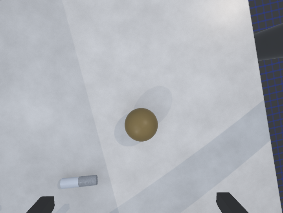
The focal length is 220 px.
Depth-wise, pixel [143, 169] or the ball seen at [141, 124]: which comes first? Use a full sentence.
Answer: Comparing pixel [143, 169] and the ball seen at [141, 124], the smaller distance from the camera belongs to the ball seen at [141, 124].
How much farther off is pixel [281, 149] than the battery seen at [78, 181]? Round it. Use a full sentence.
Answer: From the camera, pixel [281, 149] is more distant than the battery seen at [78, 181] by 38 inches.
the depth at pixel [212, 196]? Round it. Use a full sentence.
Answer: Looking through the camera, pixel [212, 196] is about 17 inches away.
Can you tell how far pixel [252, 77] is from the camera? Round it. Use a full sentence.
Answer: The depth of pixel [252, 77] is 15 inches.
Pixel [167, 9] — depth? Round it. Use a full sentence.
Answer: The camera's distance to pixel [167, 9] comes out to 15 inches.
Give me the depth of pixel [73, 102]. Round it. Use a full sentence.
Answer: Along the camera's viewing axis, pixel [73, 102] is 15 inches out.
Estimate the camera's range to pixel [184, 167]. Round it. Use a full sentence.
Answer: Along the camera's viewing axis, pixel [184, 167] is 16 inches out.
